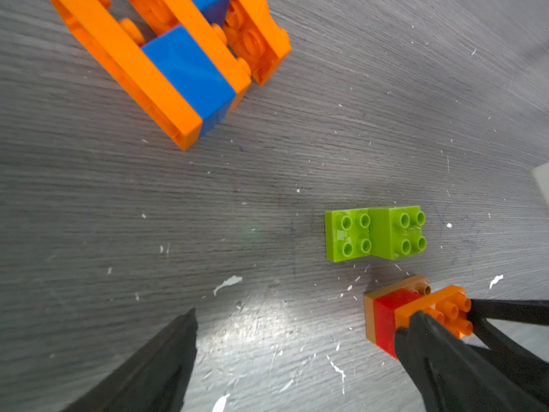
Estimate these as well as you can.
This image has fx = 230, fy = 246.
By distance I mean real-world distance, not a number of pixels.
Prompt: Please determine how far apart the spot at pixel (x=133, y=372) and the spot at pixel (x=471, y=269) are.
Response: Measured point to point, the spot at pixel (x=133, y=372) and the spot at pixel (x=471, y=269) are 29.5 centimetres apart.

Prompt: How far into the scene is the spot at pixel (x=125, y=373), counting from the camera?
Response: From the viewpoint of this photo, the spot at pixel (x=125, y=373) is 7.0 centimetres away.

Prompt: I'm trying to tell which is farther from the camera, the spot at pixel (x=483, y=334) or the spot at pixel (x=471, y=269).
Response: In terms of distance to the camera, between the spot at pixel (x=483, y=334) and the spot at pixel (x=471, y=269) the larger belongs to the spot at pixel (x=471, y=269).

Prompt: Depth estimate for the spot at pixel (x=246, y=280), please.
Response: From the lens, the spot at pixel (x=246, y=280) is about 13.6 centimetres away.

